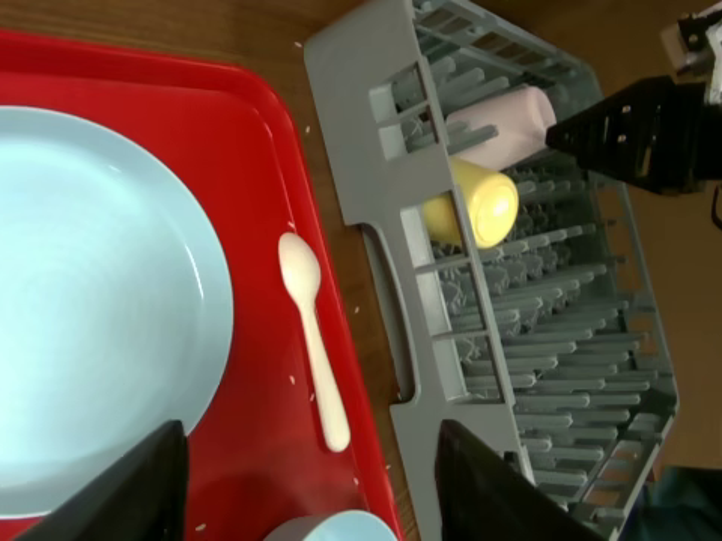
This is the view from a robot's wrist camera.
- Would a rule saying the gripper must be to the right of the yellow cup, in the camera's view, be satisfied?
- No.
- To back off from the yellow cup, should the gripper head left or right in the camera's view?
- Left.
- Which side edge, left or right, would the light blue plate at [33, 287] leave the frame through if it took the shortest horizontal path out?
- Left.
